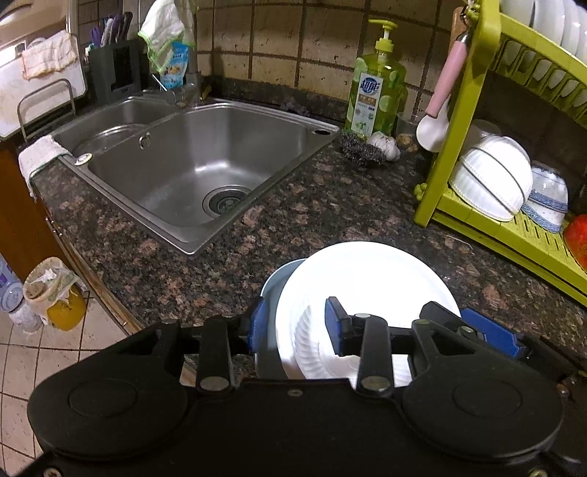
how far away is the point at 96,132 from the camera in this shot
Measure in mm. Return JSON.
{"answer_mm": 685}
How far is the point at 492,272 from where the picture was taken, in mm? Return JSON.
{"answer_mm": 301}
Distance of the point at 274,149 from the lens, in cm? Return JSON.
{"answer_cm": 65.3}
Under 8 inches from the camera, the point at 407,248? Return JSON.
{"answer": false}
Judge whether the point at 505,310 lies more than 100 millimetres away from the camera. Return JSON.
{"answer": true}
